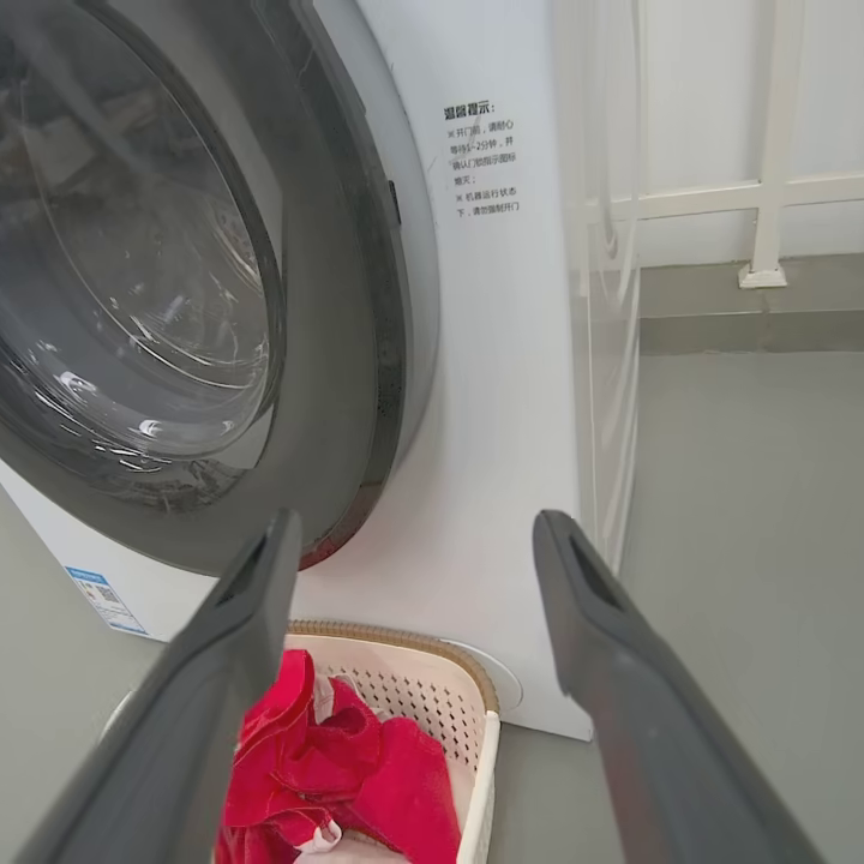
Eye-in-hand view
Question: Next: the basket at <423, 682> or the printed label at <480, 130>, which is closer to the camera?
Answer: The printed label

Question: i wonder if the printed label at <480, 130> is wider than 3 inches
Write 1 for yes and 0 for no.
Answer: 0

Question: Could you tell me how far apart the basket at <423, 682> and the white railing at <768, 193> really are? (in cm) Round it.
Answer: 97 centimeters

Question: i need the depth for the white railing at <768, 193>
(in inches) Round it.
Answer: 38 inches

